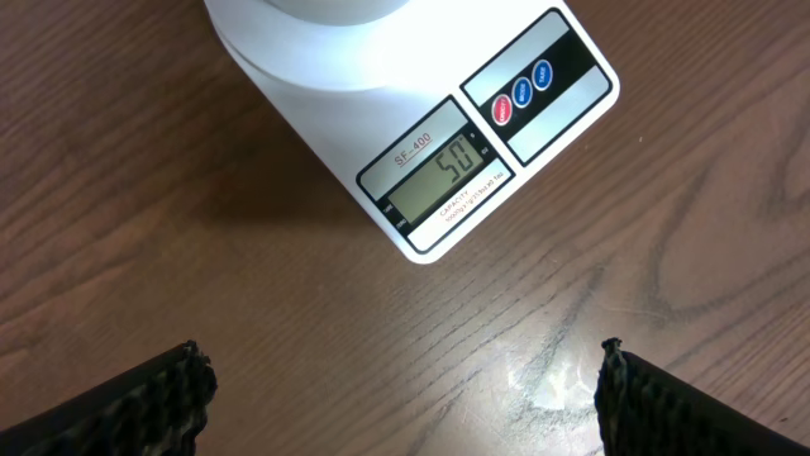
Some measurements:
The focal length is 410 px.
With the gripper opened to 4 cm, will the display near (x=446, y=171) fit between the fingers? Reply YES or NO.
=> YES
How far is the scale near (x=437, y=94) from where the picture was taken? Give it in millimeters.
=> Roughly 214 mm
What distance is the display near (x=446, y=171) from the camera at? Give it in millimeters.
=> Roughly 218 mm
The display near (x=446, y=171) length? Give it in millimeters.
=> Roughly 51 mm
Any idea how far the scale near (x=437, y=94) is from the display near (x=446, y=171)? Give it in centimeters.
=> Roughly 4.0 cm
